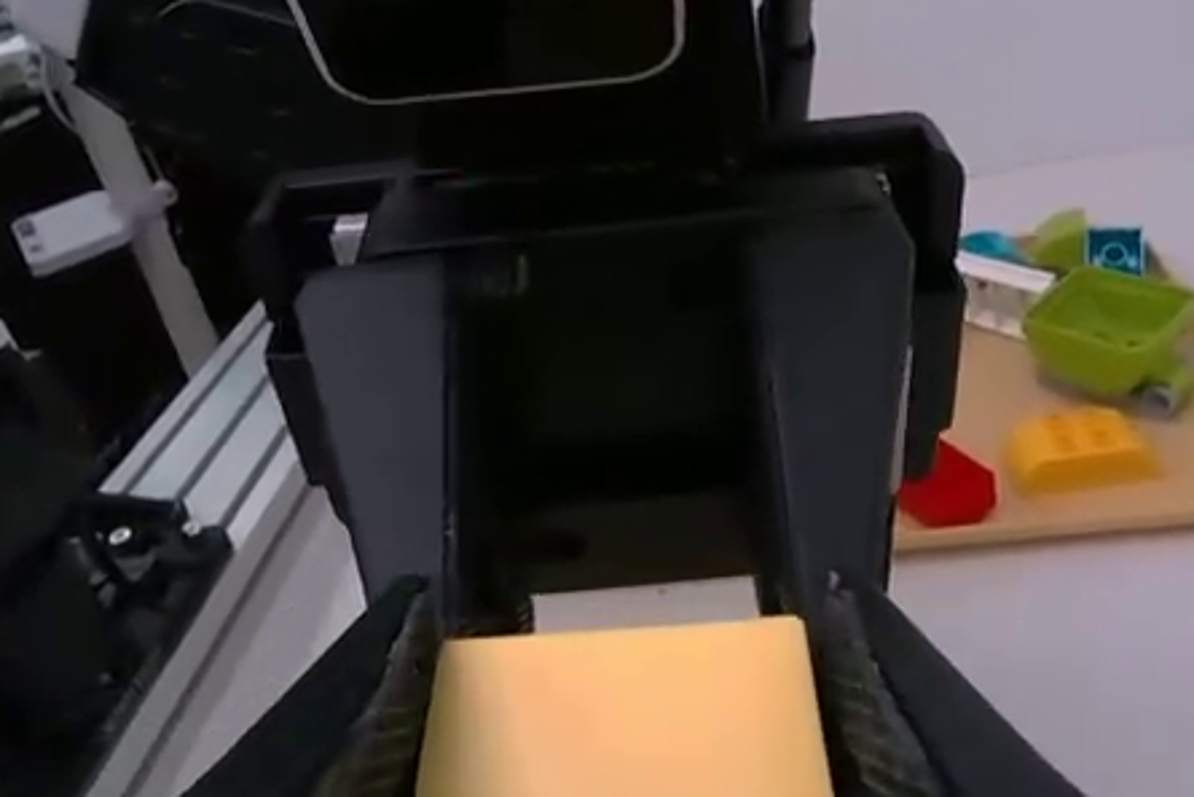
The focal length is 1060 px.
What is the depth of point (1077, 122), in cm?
77.1
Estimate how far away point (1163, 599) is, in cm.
41.8
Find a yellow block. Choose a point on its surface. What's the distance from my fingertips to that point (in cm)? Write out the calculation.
Where the fingertips would meet: pixel (636, 631), depth ≈ 9.5 cm
Yellow block: pixel (653, 750), depth ≈ 8.2 cm
Ahead = object depth - fingertip depth = 8.2 - 9.5 = -1.3 cm
Right of the fingertips ≈ 0.1 cm
Down from the fingertips ≈ 0.5 cm
Distance = sqrt(ahead^2 + right^2 + down^2) = sqrt((-1.3)^2 + 0.1^2 + 0.5^2) = 1.4 cm
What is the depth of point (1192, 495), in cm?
46.1
